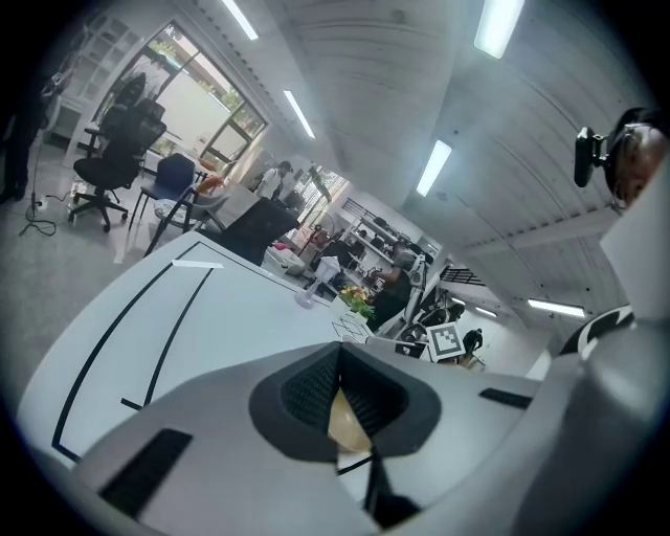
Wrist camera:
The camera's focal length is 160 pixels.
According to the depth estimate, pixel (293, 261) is 283cm from the camera.
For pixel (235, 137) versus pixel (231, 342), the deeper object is pixel (235, 137).
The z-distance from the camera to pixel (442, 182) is 214cm.
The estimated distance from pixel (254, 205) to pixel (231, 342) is 90cm.
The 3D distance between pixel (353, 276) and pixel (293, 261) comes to 125cm.
